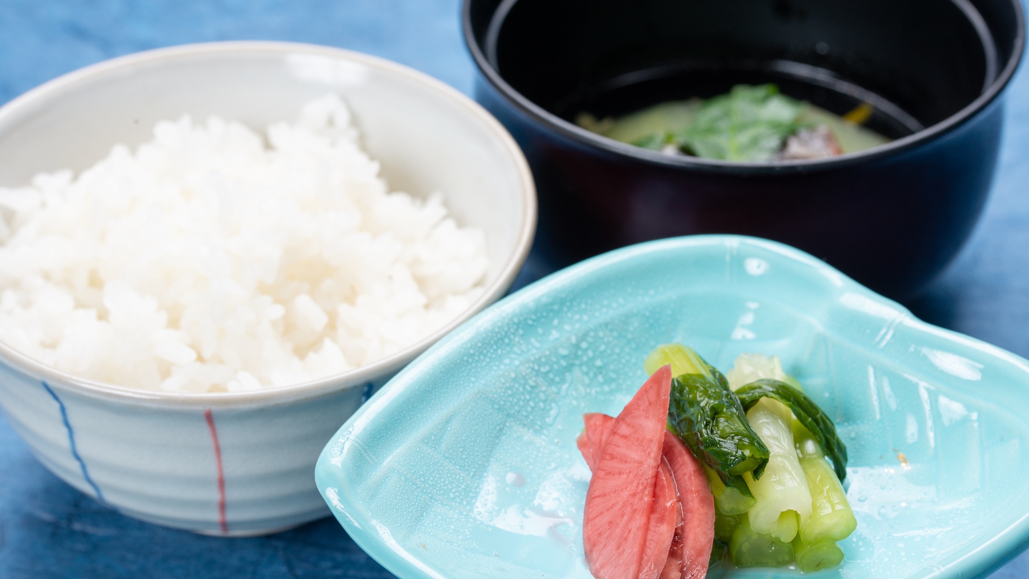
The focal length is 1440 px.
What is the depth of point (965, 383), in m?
0.285
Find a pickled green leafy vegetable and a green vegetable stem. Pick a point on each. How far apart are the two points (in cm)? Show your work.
Pickled green leafy vegetable: pixel (778, 475), depth ≈ 27.6 cm
Green vegetable stem: pixel (822, 493), depth ≈ 27.7 cm
Offset across the image ≈ 0.9 cm
Depth offset = 27.7 − 27.6 = 0.1 cm
Straight-line distance = √(offset across the image² + depth offset²) = √(0.9² + 0.1²) = 0.9 cm
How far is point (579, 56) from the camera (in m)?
0.410
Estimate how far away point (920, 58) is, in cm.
39.1
